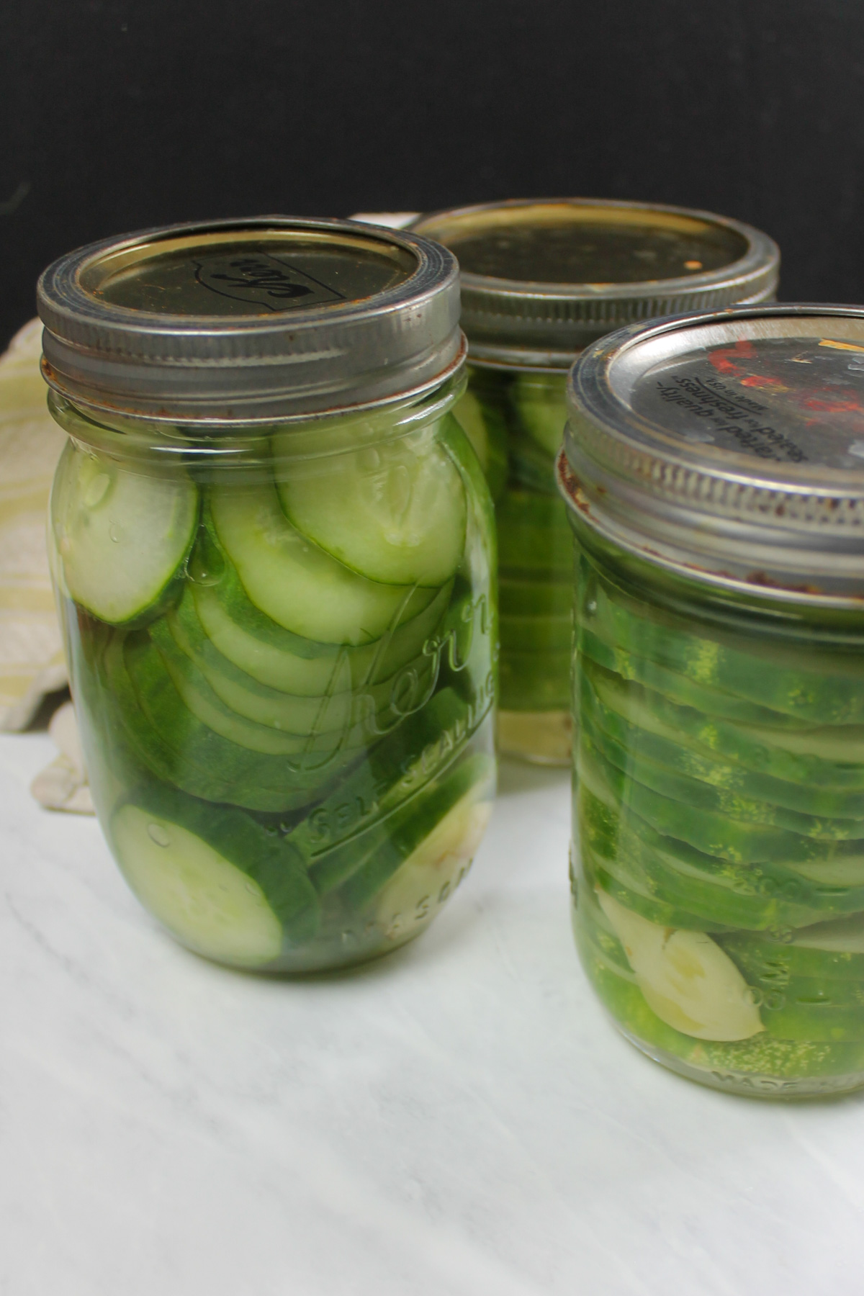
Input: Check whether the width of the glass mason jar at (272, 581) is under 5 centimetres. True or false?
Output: false
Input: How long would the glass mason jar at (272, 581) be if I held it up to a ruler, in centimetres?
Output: About 13.3 centimetres.
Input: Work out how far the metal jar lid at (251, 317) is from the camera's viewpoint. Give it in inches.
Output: The depth is 11.7 inches.
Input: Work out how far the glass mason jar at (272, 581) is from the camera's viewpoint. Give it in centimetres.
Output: 30.8 centimetres.
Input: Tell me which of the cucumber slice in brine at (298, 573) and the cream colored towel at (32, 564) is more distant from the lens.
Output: The cream colored towel, by depth.
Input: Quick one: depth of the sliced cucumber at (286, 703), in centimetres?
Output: Depth: 31.7 centimetres.
